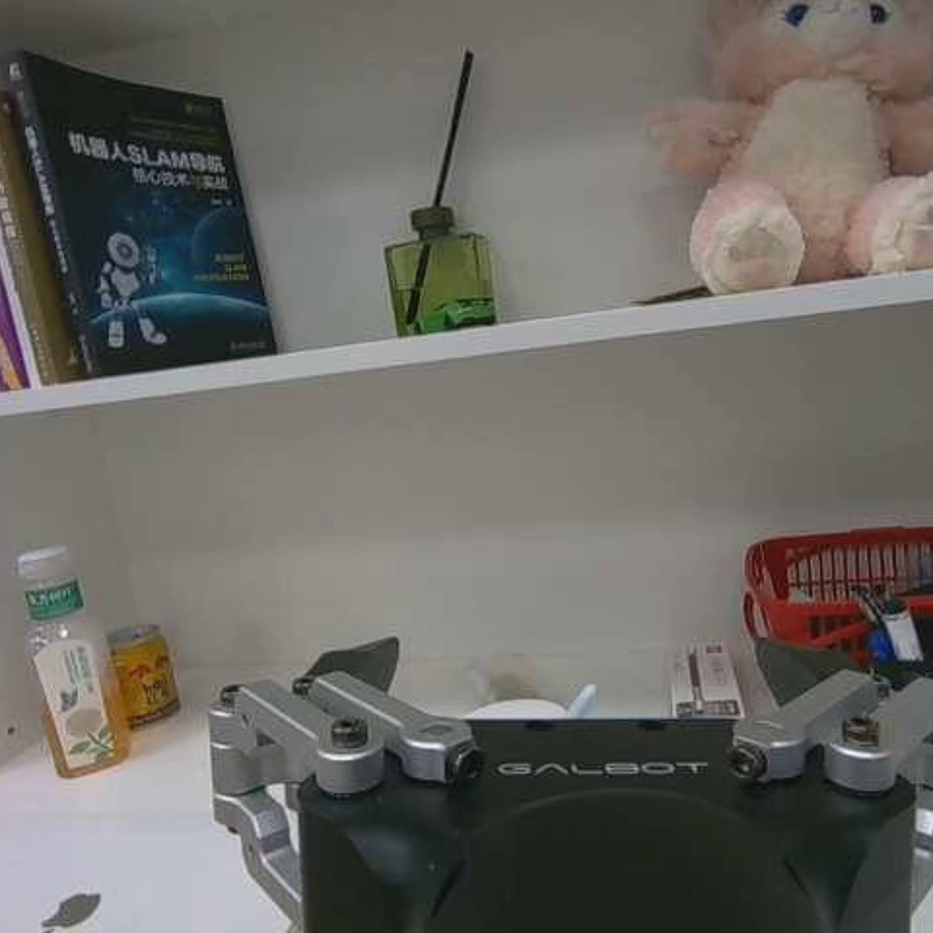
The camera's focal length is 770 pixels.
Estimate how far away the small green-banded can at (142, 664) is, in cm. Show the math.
Actual size ≈ 9.5 cm
Edge pixels: (133, 627), (157, 719)
Size in pixels = √((157 - 133)² + (719 - 627)²) = 95 px
Depth = focal length × actual size / size in pixels = 770 × 9.5 / 95 = 77.0 cm
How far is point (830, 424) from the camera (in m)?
0.708
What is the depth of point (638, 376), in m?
0.732
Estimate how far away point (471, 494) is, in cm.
79.1
